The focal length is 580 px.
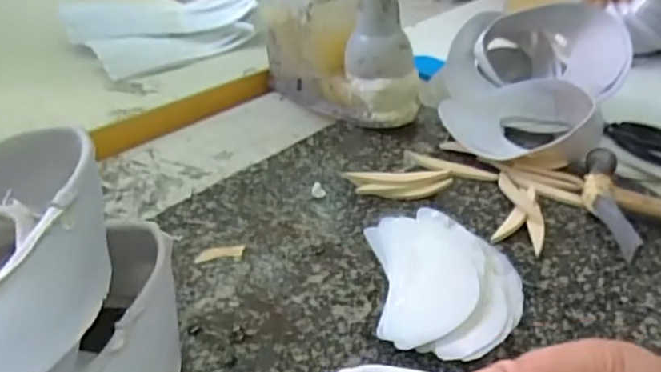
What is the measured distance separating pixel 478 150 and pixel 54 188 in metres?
0.350

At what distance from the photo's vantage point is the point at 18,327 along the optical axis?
259 mm

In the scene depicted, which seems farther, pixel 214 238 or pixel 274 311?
pixel 214 238

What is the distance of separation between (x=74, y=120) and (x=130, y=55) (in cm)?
12.4

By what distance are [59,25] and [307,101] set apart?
311 millimetres

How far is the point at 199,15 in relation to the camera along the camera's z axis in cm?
76.4

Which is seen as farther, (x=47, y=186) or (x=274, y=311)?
(x=274, y=311)

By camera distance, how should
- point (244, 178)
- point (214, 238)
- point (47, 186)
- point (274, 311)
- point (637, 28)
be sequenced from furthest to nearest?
point (637, 28) → point (244, 178) → point (214, 238) → point (274, 311) → point (47, 186)

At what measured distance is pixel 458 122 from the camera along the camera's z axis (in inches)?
22.48

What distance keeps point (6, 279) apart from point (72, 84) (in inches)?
16.53

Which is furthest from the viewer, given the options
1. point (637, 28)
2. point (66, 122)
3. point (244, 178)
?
point (637, 28)

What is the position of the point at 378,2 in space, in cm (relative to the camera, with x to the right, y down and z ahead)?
(4.6, -17.5, 53.6)

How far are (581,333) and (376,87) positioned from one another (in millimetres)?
294

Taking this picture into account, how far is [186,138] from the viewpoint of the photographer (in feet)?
1.950

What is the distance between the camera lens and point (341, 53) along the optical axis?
616 millimetres

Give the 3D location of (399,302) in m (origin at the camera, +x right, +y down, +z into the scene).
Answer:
(0.046, 0.075, 0.381)

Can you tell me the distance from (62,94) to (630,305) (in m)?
0.556

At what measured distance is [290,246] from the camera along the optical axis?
0.436 metres

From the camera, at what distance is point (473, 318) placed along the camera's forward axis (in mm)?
368

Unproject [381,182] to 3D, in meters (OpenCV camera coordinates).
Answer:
(0.044, -0.003, 0.490)

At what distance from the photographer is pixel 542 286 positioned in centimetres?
41.4

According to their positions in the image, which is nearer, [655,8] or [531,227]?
[531,227]

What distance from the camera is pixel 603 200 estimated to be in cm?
47.1
